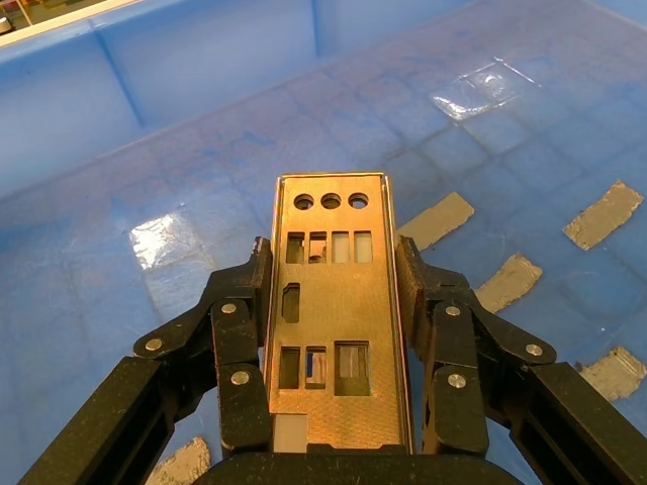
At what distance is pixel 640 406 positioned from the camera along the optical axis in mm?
169

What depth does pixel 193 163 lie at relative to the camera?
262 millimetres

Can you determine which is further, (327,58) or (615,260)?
(327,58)

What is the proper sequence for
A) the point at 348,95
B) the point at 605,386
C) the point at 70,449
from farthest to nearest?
the point at 348,95
the point at 605,386
the point at 70,449

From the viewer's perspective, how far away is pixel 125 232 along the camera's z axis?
23.5 centimetres

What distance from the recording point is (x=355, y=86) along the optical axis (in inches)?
11.55

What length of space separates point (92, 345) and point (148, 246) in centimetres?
5.7

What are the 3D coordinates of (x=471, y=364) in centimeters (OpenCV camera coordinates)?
(3.3, 2.7, 9.9)

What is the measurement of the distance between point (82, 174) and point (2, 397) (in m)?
0.134

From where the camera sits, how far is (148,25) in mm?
236

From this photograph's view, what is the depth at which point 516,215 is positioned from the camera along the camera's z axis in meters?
0.225

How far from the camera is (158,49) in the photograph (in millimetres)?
247

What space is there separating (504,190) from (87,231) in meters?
0.226

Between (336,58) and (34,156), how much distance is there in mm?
203

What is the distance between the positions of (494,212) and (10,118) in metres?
0.262

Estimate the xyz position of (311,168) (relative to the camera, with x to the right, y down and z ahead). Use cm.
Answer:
(-0.7, -4.3, 25.3)

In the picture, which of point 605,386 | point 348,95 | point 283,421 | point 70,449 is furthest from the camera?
point 348,95

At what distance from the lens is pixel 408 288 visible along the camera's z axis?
0.477ft

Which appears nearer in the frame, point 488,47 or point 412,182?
point 412,182

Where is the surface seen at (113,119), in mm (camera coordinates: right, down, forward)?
(-126, -74, 261)

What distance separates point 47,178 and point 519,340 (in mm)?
274

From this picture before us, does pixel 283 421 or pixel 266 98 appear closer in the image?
pixel 283 421

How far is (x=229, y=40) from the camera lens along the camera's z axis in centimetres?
26.4
